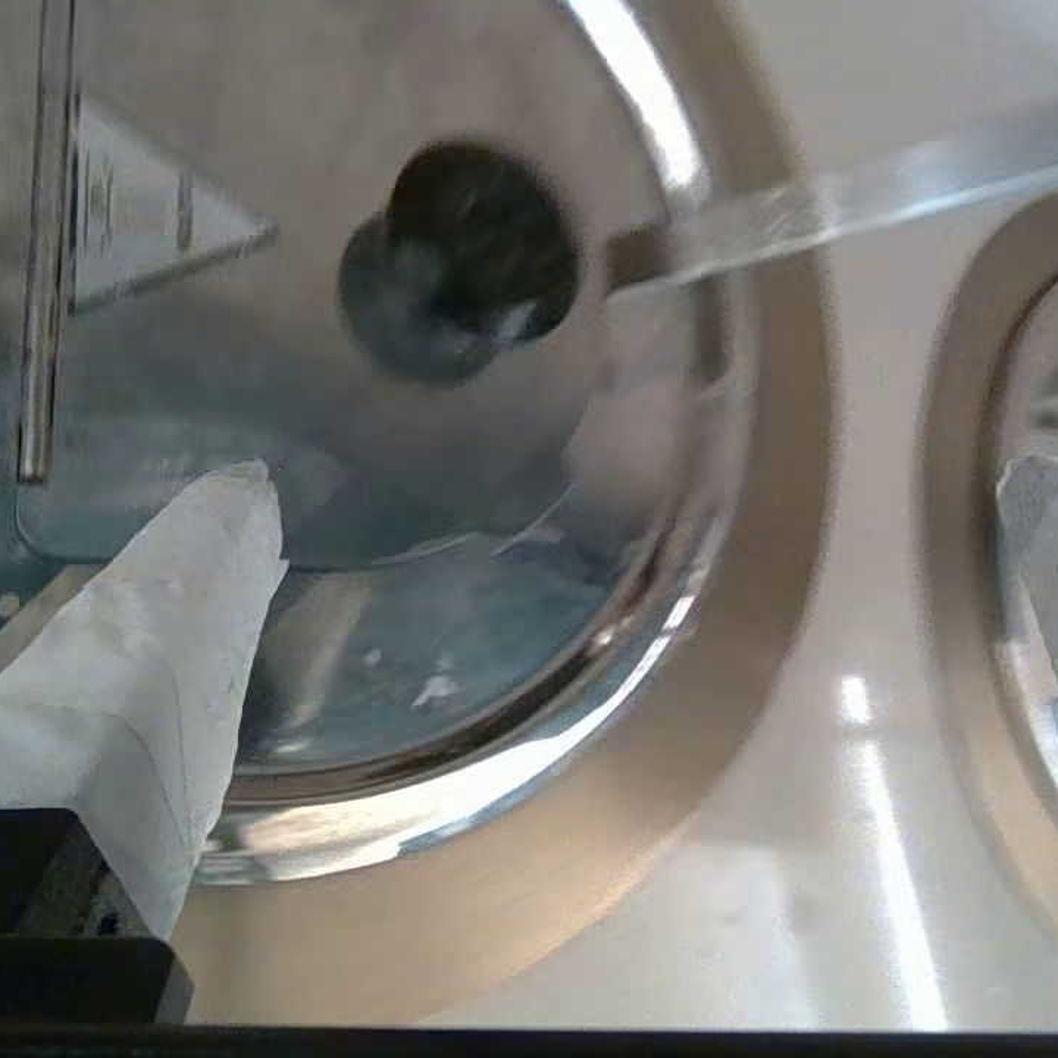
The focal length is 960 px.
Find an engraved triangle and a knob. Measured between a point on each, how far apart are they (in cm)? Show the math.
Engraved triangle: pixel (149, 219), depth ≈ 19.7 cm
Knob: pixel (465, 259), depth ≈ 19.8 cm
Offset across the image ≈ 6.6 cm
Depth offset = 19.8 − 19.7 = 0.1 cm
Distance = √(offset across the image² + depth offset²) = √(6.6² + 0.1²) = 6.6 cm
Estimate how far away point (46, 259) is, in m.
0.185
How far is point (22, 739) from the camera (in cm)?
8.2
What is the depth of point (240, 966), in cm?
20.0
